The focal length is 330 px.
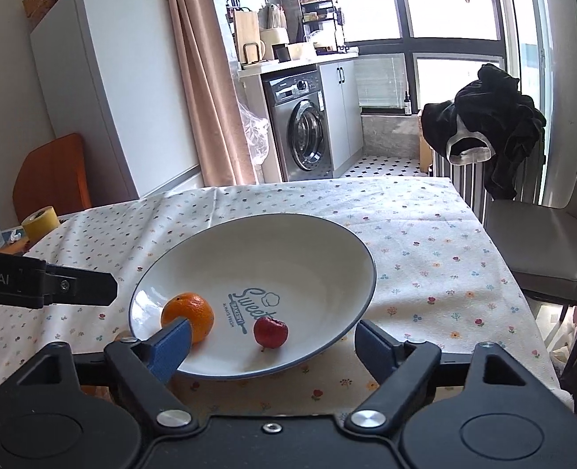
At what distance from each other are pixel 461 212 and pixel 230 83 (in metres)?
1.154

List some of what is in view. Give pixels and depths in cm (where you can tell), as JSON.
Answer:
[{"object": "white plate", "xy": [329, 234], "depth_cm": 31.3}, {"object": "orange", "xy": [187, 315]}, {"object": "small red fruit", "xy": [270, 331], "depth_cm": 22.9}]

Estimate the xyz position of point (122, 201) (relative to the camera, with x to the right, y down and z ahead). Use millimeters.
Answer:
(-608, -127, 1107)

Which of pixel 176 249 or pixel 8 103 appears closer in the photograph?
pixel 176 249

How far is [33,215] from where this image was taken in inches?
21.39

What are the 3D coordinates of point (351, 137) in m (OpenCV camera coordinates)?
(0.508, -0.773, 2.536)

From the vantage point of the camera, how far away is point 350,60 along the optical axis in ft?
7.747

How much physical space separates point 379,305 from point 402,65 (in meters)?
2.703

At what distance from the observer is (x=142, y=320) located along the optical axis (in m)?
0.245

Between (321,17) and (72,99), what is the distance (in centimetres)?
216.9

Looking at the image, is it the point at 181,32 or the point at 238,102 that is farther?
the point at 238,102

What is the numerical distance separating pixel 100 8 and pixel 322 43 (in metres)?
2.041

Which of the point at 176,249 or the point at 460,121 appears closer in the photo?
the point at 176,249

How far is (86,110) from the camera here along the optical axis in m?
0.958

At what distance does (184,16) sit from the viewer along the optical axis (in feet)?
3.404

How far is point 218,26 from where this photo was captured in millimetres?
1129

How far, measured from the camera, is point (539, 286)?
0.667 meters

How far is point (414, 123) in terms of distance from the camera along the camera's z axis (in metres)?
2.489
